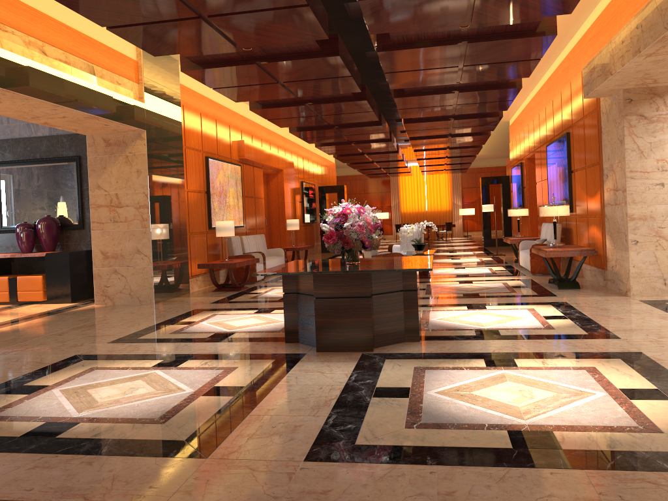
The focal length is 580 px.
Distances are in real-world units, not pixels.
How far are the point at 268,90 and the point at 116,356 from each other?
5.07m

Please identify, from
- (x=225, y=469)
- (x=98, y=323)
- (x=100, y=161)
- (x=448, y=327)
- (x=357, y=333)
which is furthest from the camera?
(x=100, y=161)

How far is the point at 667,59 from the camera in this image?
615 cm

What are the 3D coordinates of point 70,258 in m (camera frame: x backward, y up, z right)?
(-9.71, -0.53, -4.42)

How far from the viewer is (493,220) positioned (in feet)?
104

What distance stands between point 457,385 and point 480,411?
1.83 ft

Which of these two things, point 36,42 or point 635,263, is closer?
point 36,42

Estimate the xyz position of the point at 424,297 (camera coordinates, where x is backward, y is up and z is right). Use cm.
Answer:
(-844, -103, 132)

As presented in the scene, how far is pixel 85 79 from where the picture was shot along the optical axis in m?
7.71

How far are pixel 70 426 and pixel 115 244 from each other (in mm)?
6052

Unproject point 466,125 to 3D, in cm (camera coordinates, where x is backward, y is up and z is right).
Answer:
(-1361, 240, 313)

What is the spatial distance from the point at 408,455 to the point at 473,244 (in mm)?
20711

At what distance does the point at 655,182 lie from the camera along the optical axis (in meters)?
7.52

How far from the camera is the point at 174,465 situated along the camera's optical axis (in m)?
2.89

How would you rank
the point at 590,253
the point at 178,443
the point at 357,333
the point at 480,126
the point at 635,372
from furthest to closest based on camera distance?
the point at 480,126 → the point at 590,253 → the point at 357,333 → the point at 635,372 → the point at 178,443

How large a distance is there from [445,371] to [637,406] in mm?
1356

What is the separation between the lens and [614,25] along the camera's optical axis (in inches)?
303

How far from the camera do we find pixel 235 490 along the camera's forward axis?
8.46ft

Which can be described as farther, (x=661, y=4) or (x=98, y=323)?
(x=98, y=323)

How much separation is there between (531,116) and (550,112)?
253 centimetres

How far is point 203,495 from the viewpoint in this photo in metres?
2.55

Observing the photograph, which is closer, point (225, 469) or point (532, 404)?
point (225, 469)

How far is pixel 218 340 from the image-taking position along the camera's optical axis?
6005 mm
